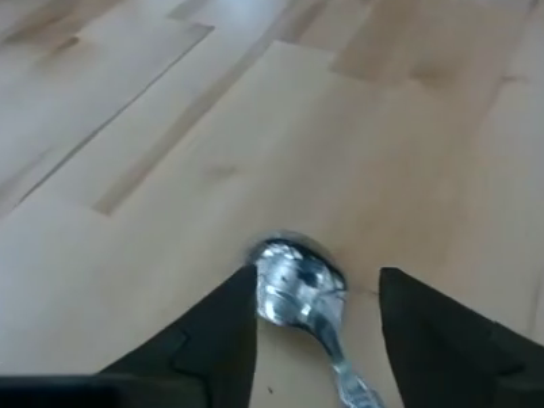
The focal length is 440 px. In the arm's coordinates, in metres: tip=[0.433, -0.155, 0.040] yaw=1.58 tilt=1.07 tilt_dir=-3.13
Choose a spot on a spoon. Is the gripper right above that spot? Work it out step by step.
Spoon: pixel (303, 298)
Where the gripper would land: (311, 360)
Gap right in the picture ≈ -0.003 m
Gap up in the picture ≈ 0.017 m
Picture right, in the arm's axes = (cos(yaw), sin(yaw)) = (cos(1.58), sin(1.58)) = (-0.009, 1.000)
Picture up, in the arm's axes = (-sin(yaw), cos(yaw)) = (-1.000, -0.009)
Move = gap right × picture right + gap up × picture up = -0.003 × (-0.009, 1.000) + 0.017 × (-1.000, -0.009) = (-0.017, -0.003) m
Goal = tip + move = (0.433, -0.155) + (-0.017, -0.003) = (0.416, -0.158) m
Length of the move = √((-0.017)² + (-0.003)²) = 0.017 m
Lined up (within 0.02 m)? 0.017 < 0.02, so yes
